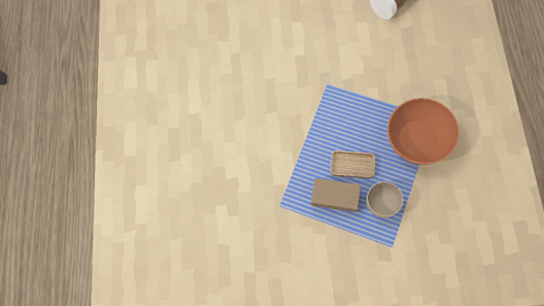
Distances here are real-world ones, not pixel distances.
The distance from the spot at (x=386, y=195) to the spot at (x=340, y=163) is 10.6 centimeters.
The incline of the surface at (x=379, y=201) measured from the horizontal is 0°.
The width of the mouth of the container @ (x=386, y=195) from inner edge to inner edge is 6.1 centimeters.
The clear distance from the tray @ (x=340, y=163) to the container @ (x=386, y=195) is 2.1 centimeters.
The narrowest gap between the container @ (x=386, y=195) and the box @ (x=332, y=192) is 1.4 centimeters.
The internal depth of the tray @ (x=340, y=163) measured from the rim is 0.9 centimeters.
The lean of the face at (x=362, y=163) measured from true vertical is 90°.
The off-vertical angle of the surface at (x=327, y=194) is 90°.
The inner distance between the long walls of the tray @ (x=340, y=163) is 4.3 centimeters.
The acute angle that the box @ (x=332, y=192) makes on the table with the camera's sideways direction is 10°.
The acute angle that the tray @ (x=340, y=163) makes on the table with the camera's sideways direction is 7°.
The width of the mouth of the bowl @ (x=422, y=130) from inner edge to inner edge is 12.3 centimeters.
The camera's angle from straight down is 19°.
